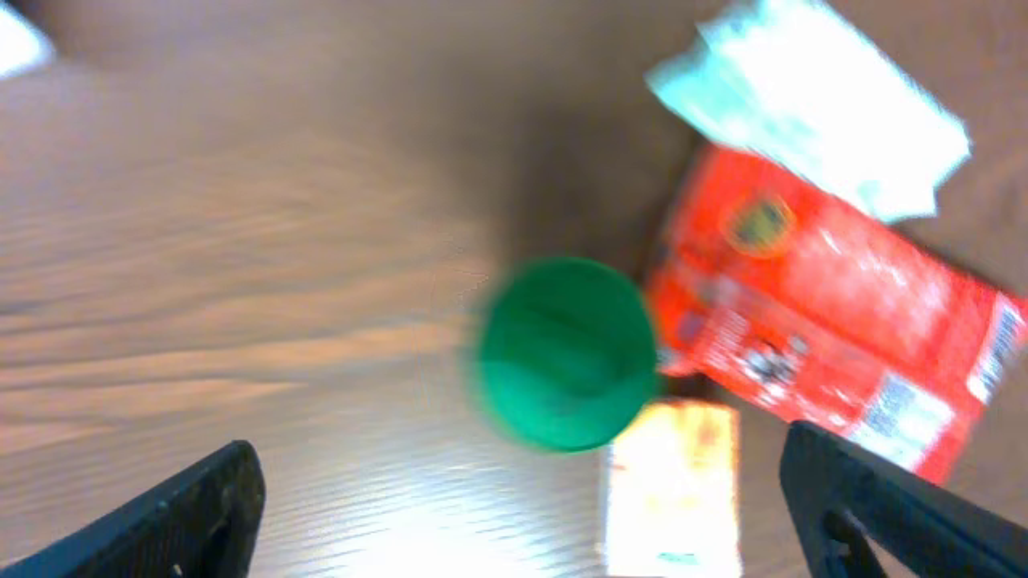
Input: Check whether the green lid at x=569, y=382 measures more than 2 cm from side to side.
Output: Yes
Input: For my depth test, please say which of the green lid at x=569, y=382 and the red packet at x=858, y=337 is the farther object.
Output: The red packet
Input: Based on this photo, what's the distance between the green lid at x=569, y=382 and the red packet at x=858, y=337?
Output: 135 mm
